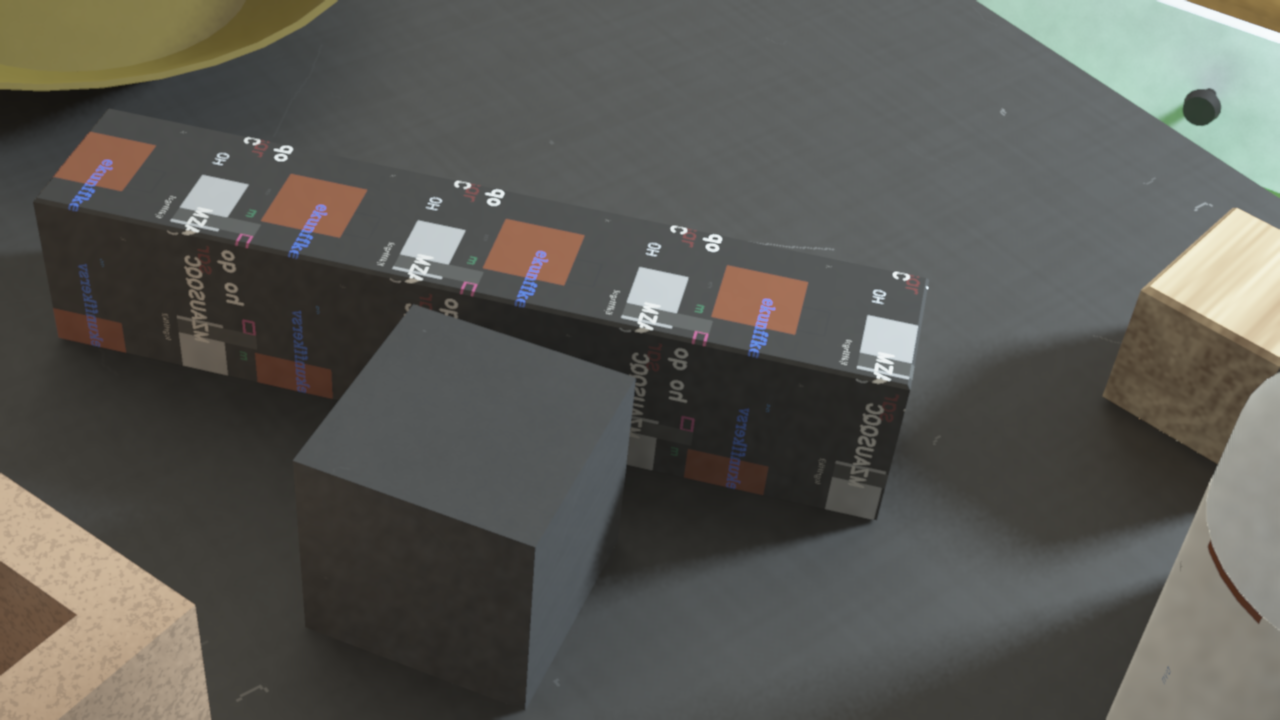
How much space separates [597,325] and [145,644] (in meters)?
0.142

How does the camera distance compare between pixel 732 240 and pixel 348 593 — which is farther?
pixel 732 240

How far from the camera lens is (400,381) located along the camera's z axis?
361mm

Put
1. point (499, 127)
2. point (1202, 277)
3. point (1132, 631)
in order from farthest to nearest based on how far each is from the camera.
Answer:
point (499, 127) → point (1202, 277) → point (1132, 631)

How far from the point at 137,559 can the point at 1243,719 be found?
0.759 feet

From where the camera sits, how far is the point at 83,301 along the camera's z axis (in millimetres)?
425

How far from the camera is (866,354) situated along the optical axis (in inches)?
15.37

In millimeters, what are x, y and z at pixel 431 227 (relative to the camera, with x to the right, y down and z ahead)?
(-48, -31, 410)

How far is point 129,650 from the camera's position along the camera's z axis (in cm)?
27.8

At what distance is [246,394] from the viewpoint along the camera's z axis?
42.7cm

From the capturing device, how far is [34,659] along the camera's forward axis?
10.84 inches

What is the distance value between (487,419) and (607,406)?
25 millimetres

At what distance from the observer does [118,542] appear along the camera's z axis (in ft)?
1.281

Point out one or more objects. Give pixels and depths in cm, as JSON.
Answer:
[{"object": "cube", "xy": [463, 503], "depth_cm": 33.8}]

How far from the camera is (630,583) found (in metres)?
0.394

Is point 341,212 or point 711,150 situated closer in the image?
point 341,212

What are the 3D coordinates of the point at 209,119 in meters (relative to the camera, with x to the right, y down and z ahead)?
(-0.123, -0.069, 0.507)

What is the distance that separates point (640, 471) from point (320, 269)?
8.8cm
